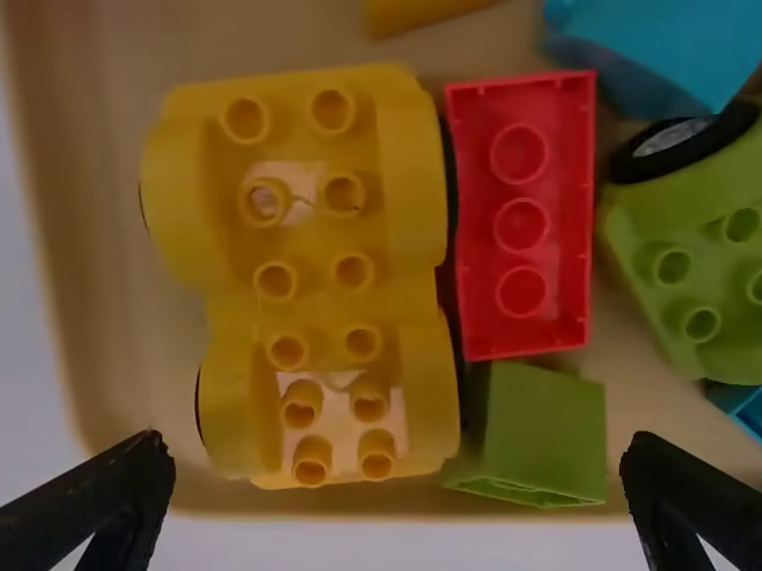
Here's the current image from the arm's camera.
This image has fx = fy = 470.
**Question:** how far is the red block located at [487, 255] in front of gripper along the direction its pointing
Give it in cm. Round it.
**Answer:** 3cm

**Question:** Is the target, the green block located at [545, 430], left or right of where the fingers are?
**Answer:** right

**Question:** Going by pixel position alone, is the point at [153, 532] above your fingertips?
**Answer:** no

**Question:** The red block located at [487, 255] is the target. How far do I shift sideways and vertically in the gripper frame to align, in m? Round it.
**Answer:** right 0.02m; up 0.03m

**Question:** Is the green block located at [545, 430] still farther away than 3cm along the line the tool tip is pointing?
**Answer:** no

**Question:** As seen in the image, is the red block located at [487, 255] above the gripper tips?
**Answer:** yes

